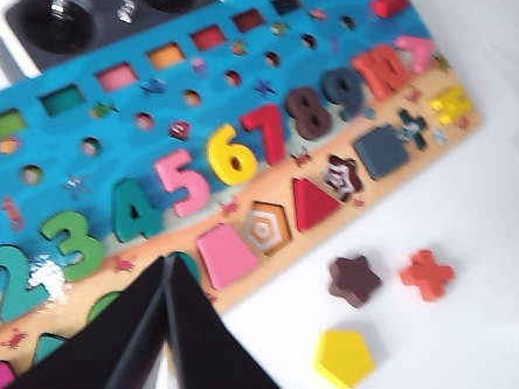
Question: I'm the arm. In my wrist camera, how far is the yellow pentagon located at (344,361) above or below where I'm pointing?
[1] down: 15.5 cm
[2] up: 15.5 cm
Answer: 1

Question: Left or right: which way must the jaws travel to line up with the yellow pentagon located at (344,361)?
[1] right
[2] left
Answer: 1

